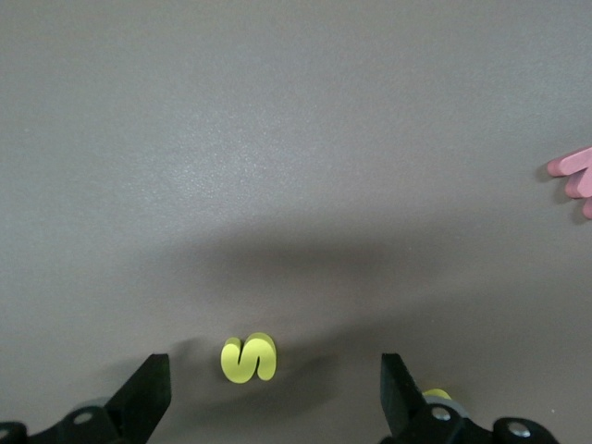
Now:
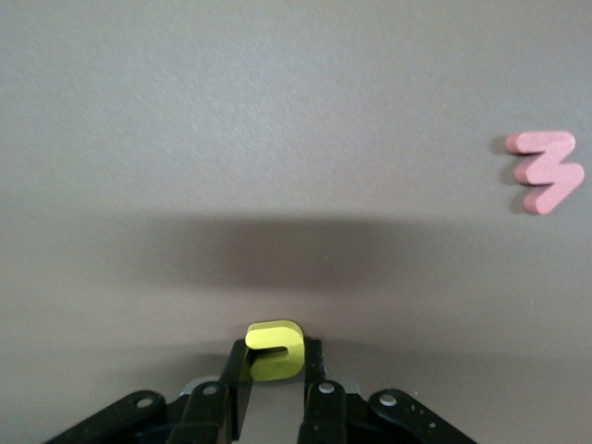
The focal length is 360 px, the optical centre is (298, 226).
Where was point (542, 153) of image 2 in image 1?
[586, 168]
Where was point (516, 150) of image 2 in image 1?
[561, 174]
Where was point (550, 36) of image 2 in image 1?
[553, 72]
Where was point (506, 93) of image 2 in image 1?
[533, 130]
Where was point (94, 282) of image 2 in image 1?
[245, 408]
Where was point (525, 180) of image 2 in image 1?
[579, 195]
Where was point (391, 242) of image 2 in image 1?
[482, 287]
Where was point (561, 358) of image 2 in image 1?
out of view
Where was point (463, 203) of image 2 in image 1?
[531, 232]
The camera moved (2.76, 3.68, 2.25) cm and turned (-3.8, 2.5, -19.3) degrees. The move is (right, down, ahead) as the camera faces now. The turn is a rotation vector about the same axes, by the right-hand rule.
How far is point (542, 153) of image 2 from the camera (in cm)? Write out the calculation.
In image 1: (586, 168)
Lens distortion: small
With the camera's turn undone = (586, 168) rotated by (3.8, -2.5, 19.3) degrees = (569, 240)
Parallax in y = 240 - 153 = 87 px
Pixels from centre = 240 - 226 = 14 px
Depth = (focal length · move down - pixels from centre · move ahead) / parallax = (360 · 3.68 - 14 · 2.25) / 87 = (1324.8 - 31.5) / 87 = 1293.3 / 87 = 14.9 cm
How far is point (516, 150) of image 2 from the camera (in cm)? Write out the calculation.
In image 1: (561, 174)
Lens distortion: small
With the camera's turn undone = (561, 174) rotated by (3.8, -2.5, 19.3) degrees = (545, 237)
Parallax in y = 237 - 150 = 87 px
Pixels from centre = 237 - 226 = 11 px
Depth = (focal length · move down - pixels from centre · move ahead) / parallax = (360 · 3.68 - 11 · 2.25) / 87 = (1324.8 - 24.75) / 87 = 1300.05 / 87 = 14.9 cm
